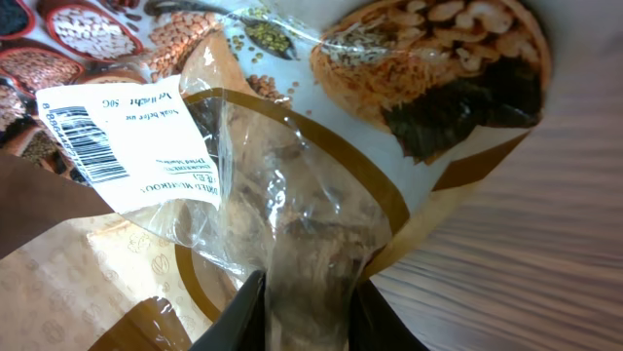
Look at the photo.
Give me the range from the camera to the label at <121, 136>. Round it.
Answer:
23 centimeters.
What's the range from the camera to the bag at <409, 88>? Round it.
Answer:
18 centimeters.
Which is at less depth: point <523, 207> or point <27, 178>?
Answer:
Point <523, 207>.
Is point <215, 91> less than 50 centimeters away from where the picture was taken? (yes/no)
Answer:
Yes.
